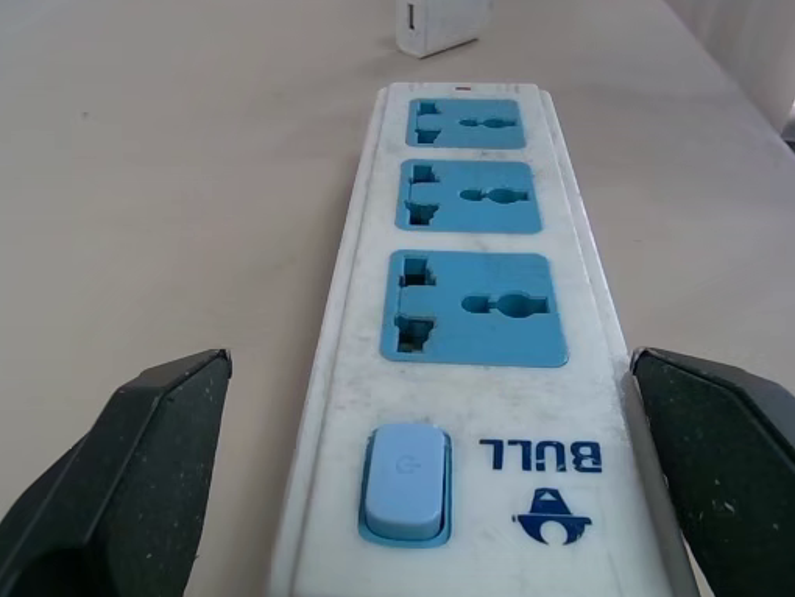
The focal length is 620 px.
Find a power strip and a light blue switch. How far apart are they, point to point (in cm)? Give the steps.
Power strip: at (480, 527), depth ≈ 8.1 cm
Light blue switch: at (407, 455), depth ≈ 8.6 cm
Offset in the image plane ≈ 1.3 cm
Depth offset = 8.6 - 8.1 = 0.5 cm
Straight-line distance = √(offset in the image plane² + depth offset²) = √(1.3² + 0.5²) = 1.4 cm
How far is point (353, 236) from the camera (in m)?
0.132
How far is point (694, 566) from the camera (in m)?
0.080
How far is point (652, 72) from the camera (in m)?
0.262
